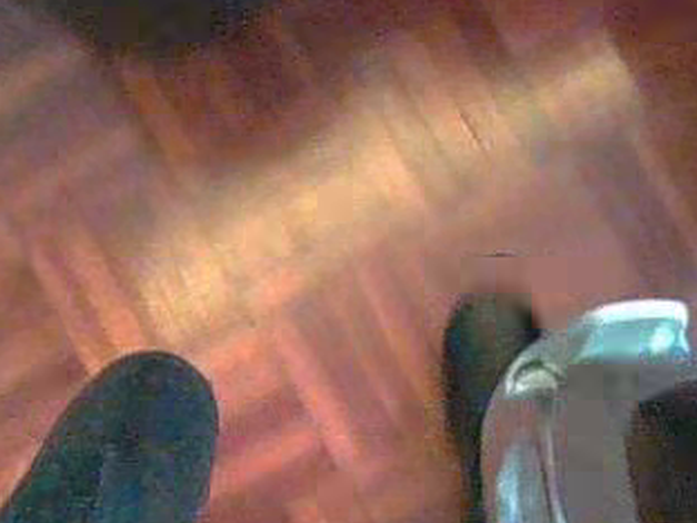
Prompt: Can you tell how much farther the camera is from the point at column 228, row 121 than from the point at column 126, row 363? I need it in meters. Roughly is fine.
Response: 0.56 m

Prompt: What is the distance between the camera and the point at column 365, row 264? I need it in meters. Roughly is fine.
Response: 0.64 m

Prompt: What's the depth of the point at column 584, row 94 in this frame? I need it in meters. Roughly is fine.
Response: 0.64 m

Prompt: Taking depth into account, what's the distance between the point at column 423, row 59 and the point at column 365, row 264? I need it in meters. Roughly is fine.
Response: 0.15 m

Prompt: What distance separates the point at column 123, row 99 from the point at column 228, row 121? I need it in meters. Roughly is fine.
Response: 0.08 m

